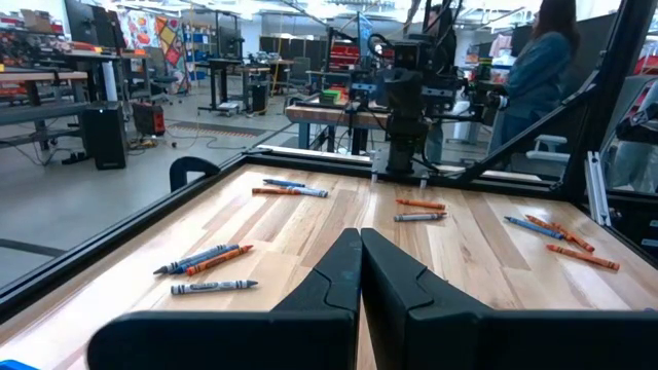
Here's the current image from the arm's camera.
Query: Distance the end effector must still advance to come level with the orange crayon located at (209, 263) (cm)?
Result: Around 25.5 cm to go.
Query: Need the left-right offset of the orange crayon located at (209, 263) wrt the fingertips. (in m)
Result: 0.162 m to the left.
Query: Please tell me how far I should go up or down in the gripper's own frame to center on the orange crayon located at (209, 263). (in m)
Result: You'd move 0.172 m down.
